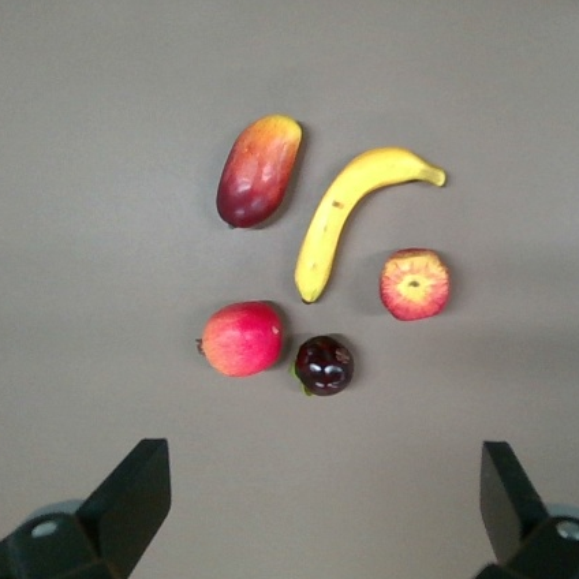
Edge to edge, how wide is the apple at column 415, row 279? Answer in a sentence. -> The span of the apple at column 415, row 279 from edge to edge is 0.065 m.
How far from the banana at column 378, row 167 is the apple at column 415, row 279? Answer in a sentence. -> The distance separating the apple at column 415, row 279 and the banana at column 378, row 167 is roughly 0.117 m.
